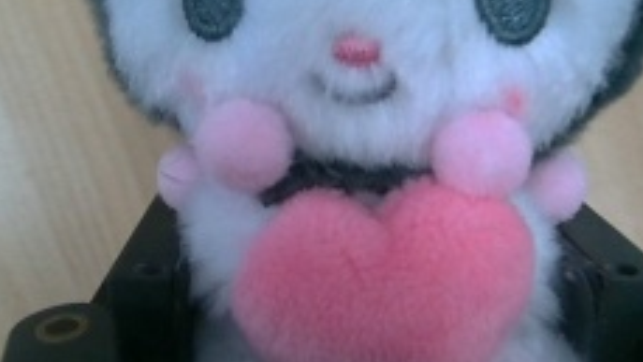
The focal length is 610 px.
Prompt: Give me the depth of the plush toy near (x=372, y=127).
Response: It's 2.7 in away.

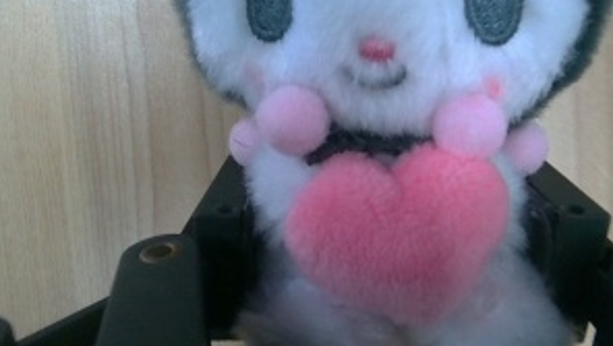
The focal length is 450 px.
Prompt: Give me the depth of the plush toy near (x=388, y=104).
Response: It's 2.6 in away.

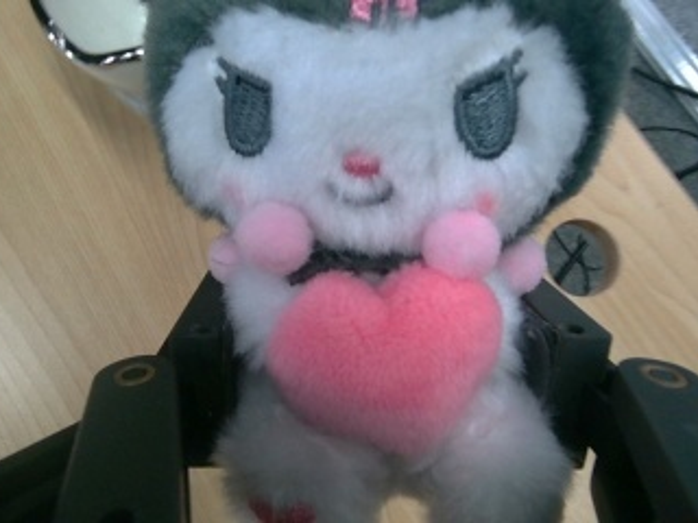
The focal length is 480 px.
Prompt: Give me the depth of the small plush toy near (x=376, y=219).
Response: It's 2.7 in away.

